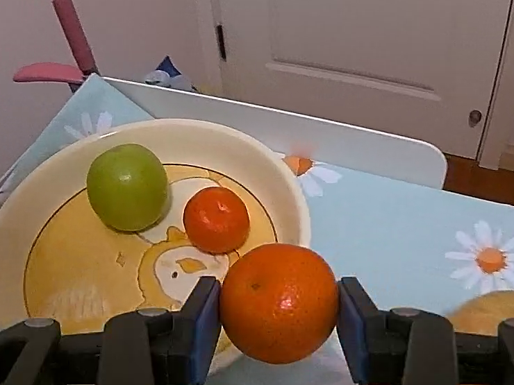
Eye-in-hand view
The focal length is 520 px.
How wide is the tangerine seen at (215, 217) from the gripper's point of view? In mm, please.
39 mm

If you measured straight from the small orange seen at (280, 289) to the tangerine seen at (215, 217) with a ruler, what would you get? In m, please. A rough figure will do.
0.17 m

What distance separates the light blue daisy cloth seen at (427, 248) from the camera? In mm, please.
309 mm

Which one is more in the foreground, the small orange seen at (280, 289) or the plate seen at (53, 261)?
The small orange

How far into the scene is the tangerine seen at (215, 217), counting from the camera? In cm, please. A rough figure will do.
29 cm

